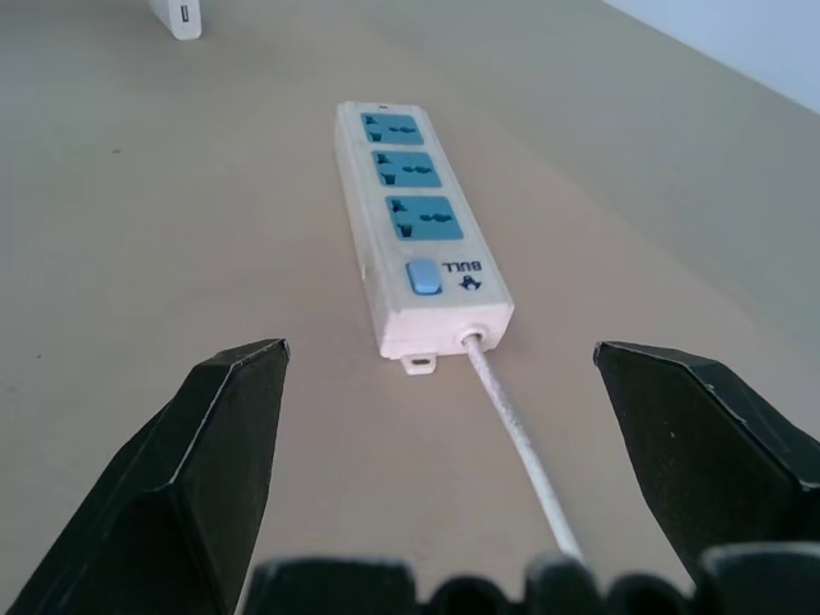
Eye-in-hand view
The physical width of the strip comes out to 0.059 meters.
